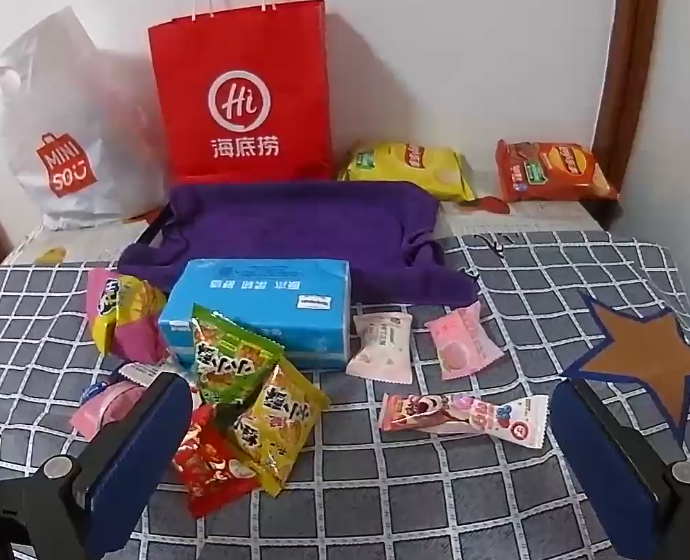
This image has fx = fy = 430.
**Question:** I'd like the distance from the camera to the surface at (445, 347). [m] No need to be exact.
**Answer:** 0.35m

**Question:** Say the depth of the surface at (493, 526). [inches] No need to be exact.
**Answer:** 9in

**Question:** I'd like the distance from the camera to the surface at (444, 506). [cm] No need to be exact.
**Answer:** 25cm

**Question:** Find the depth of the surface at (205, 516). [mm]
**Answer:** 244mm

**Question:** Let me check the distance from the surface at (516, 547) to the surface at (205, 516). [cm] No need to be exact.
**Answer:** 20cm

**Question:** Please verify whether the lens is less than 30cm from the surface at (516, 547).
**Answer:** yes

